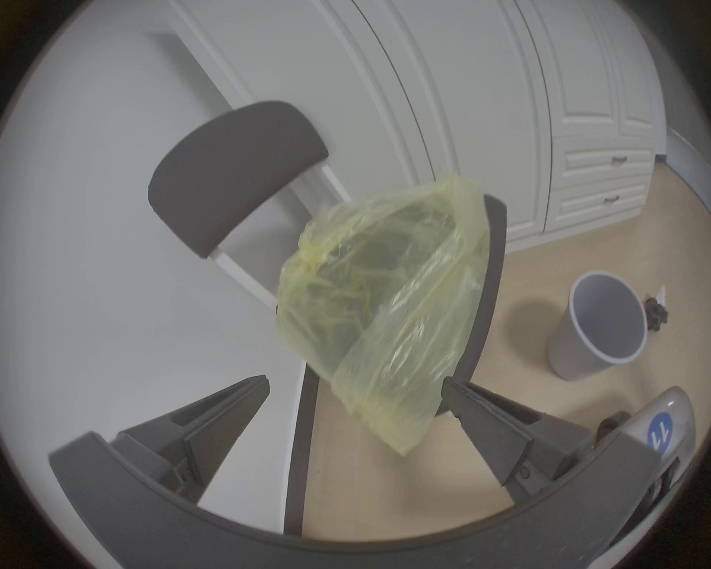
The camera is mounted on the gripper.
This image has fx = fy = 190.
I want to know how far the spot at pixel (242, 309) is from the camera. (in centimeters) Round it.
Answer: 53 centimeters
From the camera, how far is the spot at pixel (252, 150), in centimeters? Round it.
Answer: 30 centimeters
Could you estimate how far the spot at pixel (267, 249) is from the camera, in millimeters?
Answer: 662 millimeters
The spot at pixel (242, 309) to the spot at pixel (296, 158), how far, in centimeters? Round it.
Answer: 44 centimeters
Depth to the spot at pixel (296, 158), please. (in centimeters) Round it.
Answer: 37 centimeters
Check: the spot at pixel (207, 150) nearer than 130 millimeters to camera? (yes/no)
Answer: No
